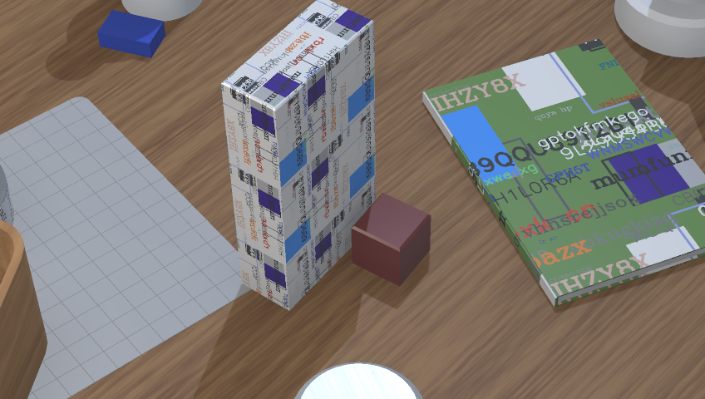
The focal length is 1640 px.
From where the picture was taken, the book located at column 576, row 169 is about 1047 mm away.
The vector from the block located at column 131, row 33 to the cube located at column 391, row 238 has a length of 276 mm.
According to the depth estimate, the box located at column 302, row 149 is 905 mm from the camera.
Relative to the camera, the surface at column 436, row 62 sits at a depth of 1132 mm.
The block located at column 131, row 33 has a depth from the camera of 1137 mm.
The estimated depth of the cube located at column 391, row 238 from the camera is 976 mm.
